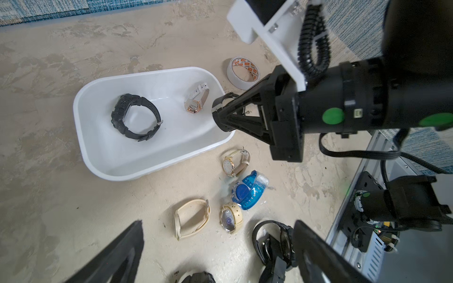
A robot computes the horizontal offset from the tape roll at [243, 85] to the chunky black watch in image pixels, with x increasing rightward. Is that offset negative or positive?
negative
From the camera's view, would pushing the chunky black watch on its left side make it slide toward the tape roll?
yes
